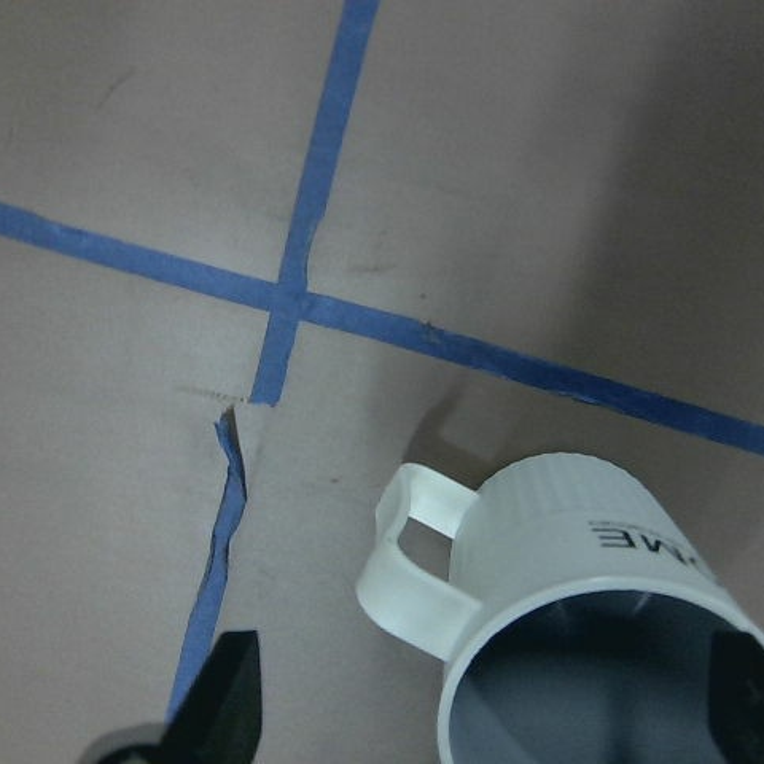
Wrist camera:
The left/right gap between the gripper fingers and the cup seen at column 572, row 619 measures 4.0 cm to the right.
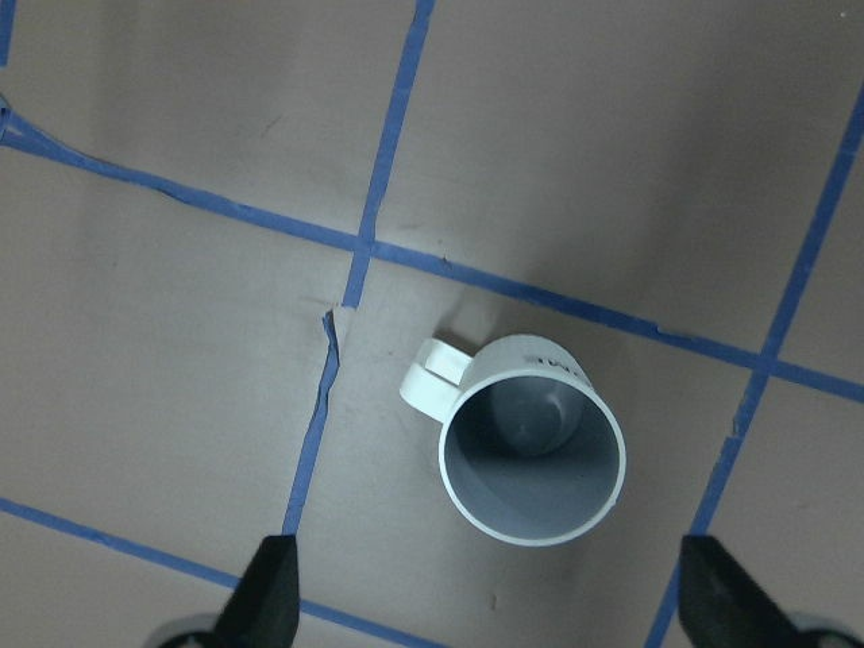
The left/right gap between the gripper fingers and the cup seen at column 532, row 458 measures 4.3 cm to the right.
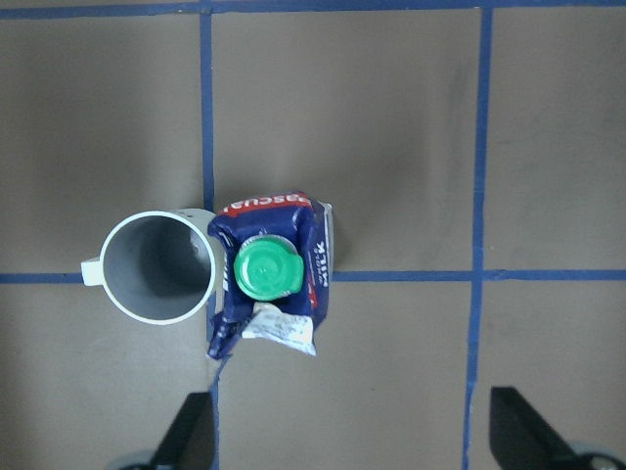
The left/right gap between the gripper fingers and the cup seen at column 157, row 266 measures 15.4 cm to the left.
